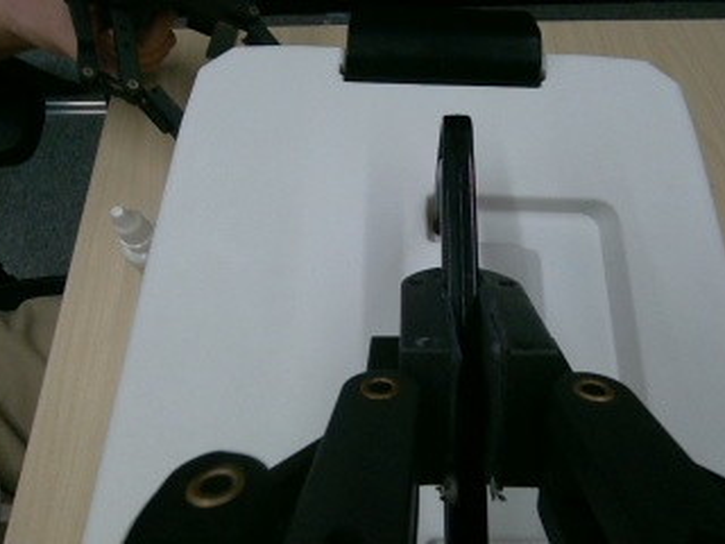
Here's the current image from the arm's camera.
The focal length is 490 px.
Depth-wise, the spot at (671, 202) exceeds the spot at (495, 313) by 5.9 centimetres.
Depth-wise, the spot at (30, 449) exceeds the spot at (492, 422) by 23.1 centimetres.
Depth-wise, the spot at (3, 116) exceeds the spot at (259, 409) by 27.8 centimetres.
In camera coordinates, the spot at (413, 96) has a depth of 16.5 centimetres.
The distance from the spot at (30, 449) to the spot at (495, 313) is 32.6 centimetres.
Going straight from the spot at (413, 96) to the spot at (492, 422) covers 12.2 centimetres.
The real-world distance between the spot at (3, 116) and the spot at (671, 202) is approximately 44.9 centimetres.
